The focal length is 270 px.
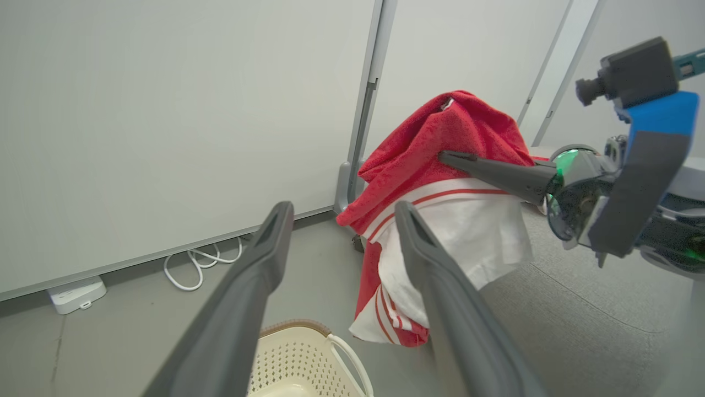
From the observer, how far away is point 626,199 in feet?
0.412

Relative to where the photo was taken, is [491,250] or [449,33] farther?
[449,33]

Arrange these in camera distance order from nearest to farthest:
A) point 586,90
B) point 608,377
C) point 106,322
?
point 586,90
point 608,377
point 106,322

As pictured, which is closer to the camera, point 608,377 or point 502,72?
point 608,377

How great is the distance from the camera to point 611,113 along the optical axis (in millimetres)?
1115

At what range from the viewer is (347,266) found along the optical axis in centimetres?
81.4

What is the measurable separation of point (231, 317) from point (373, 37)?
79.6 centimetres

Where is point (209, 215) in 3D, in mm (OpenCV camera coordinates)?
(-360, 60, 675)

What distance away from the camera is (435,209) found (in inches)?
8.48

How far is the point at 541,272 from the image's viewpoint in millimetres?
394

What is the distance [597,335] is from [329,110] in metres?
0.696

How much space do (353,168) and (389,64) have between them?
0.339m

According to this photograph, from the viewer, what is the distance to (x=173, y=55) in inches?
18.88

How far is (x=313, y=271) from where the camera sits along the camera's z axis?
0.774 meters

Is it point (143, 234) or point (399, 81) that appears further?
point (399, 81)

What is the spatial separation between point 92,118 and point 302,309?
57.9 cm

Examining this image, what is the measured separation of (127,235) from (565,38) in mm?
1850

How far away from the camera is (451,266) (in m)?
0.072

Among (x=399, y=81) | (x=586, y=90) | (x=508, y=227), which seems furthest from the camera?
(x=399, y=81)

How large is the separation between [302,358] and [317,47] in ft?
2.185

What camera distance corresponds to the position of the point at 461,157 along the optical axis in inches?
8.16

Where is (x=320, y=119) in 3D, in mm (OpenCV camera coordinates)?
(-84, -200, 741)

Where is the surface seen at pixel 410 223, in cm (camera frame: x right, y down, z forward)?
(1.9, 1.0, 8.7)
